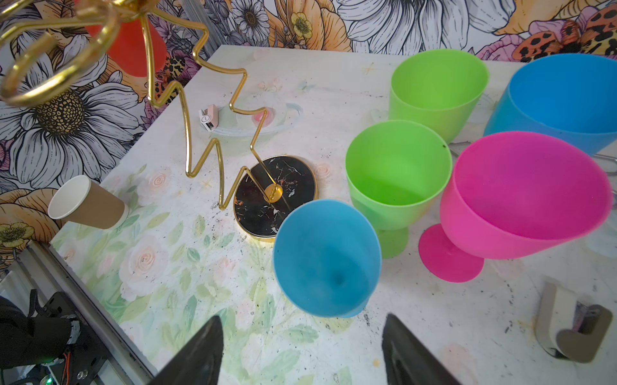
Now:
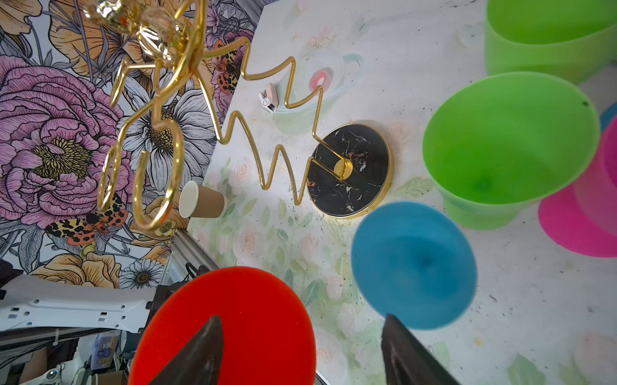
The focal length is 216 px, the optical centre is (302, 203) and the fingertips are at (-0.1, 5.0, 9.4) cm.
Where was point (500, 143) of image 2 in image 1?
[396, 180]
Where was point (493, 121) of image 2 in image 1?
[392, 159]
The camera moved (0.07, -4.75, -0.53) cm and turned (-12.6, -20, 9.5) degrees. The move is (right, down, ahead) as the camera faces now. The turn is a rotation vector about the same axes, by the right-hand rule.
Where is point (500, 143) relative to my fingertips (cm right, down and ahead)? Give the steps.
In image 1: (396, 180)
Lens distortion: small
Corrected for the turn = (396, 180) rotated by (12.6, 20, -9.5) degrees = (506, 87)
Disparity in y = 87 - 143 = -56 px
Pixels from centre = 87 - 203 = -116 px
Depth = (focal length × move down - pixels from centre × move ahead) / disparity = (216 × (-4.75) - (-116) × (-0.53)) / (-56) = (-1026 - 61.48) / (-56) = -1087.48 / (-56) = 19.4 cm
Right of the camera ≈ 17.8 cm
Down from the camera ≈ -5.1 cm
Offset = (right, down, depth) - fingertips = (17.8, -5.1, 19.4) - (-0.1, 5.0, 9.4) = (17.9, -10.1, 10.0) cm
Between the fingers? no
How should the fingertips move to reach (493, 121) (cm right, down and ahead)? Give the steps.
In image 1: (392, 159)
Lens distortion: small
Corrected for the turn = (392, 159) rotated by (12.6, 20, -9.5) degrees = (499, 59)
Disparity in y = 59 - 121 = -62 px
Pixels from centre = 59 - 203 = -144 px
Depth = (focal length × move down - pixels from centre × move ahead) / disparity = (216 × (-4.75) - (-144) × (-0.53)) / (-62) = (-1026 - 76.32) / (-62) = -1102.32 / (-62) = 17.8 cm
Right of the camera ≈ 15.7 cm
Down from the camera ≈ -6.4 cm
Offset = (right, down, depth) - fingertips = (15.7, -6.4, 17.8) - (-0.1, 5.0, 9.4) = (15.8, -11.4, 8.4) cm
Between the fingers? no
